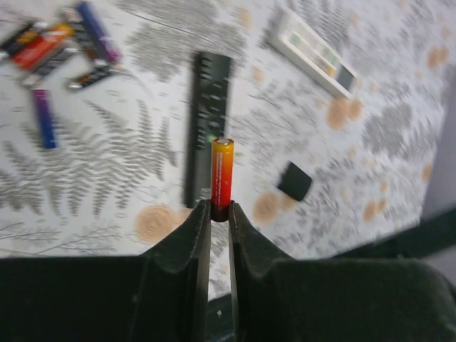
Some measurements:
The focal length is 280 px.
Need the orange-red battery's length. A rough figure will do.
=> 44 millimeters.
